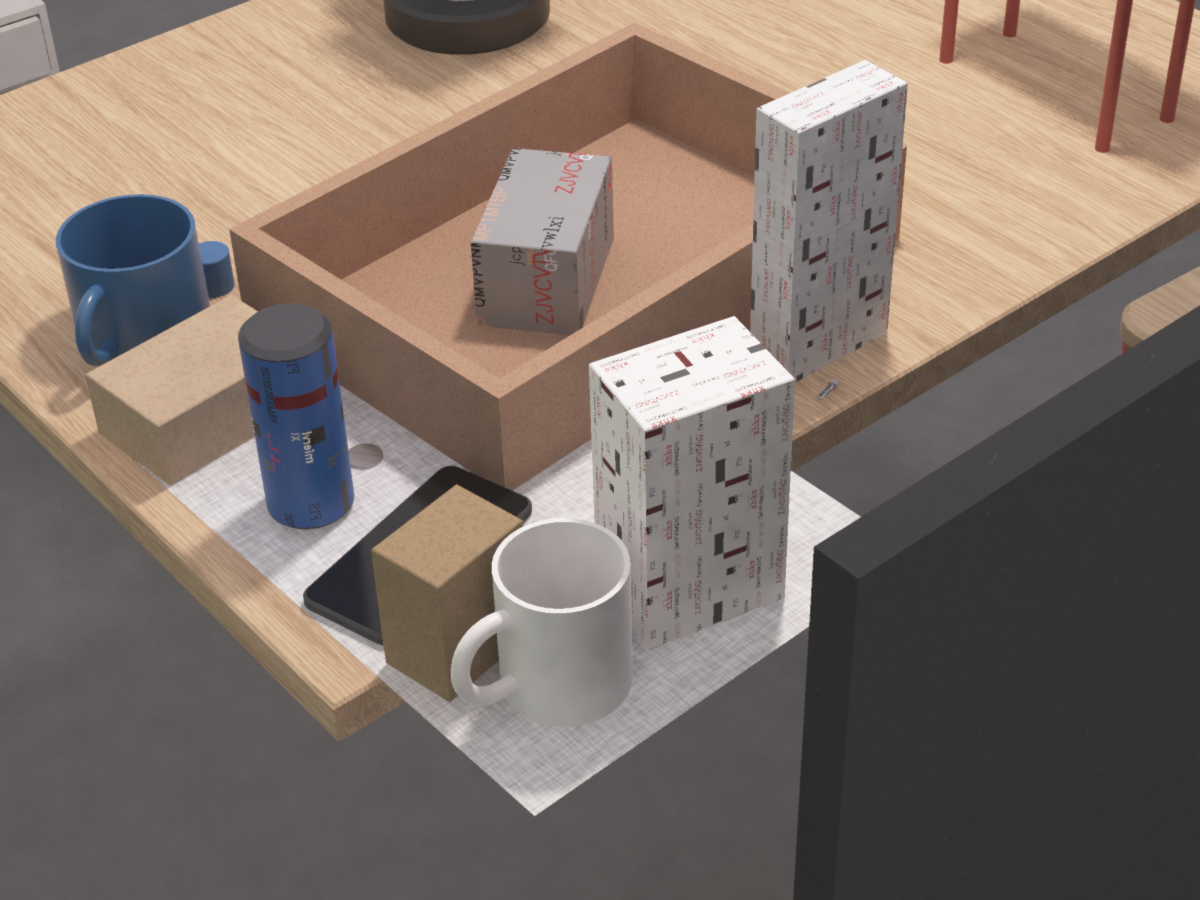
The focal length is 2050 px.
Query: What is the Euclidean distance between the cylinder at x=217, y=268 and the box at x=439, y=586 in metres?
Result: About 0.43 meters.
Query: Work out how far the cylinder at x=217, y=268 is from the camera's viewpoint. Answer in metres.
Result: About 1.40 meters.
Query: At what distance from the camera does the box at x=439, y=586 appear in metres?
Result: About 1.06 meters.
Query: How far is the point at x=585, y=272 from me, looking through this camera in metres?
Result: About 1.35 meters.
